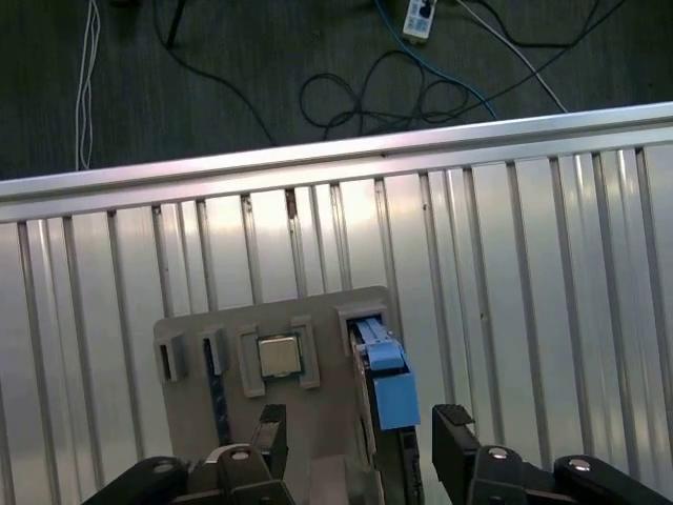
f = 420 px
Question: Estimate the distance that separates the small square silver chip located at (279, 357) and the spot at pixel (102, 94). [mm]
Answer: 1214 mm

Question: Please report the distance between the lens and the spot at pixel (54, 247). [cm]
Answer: 37 cm

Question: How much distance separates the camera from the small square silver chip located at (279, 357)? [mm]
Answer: 348 mm

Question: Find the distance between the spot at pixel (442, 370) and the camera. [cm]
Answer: 37 cm

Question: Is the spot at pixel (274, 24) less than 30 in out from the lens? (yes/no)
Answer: No

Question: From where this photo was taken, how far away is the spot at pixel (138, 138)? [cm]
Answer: 121 cm

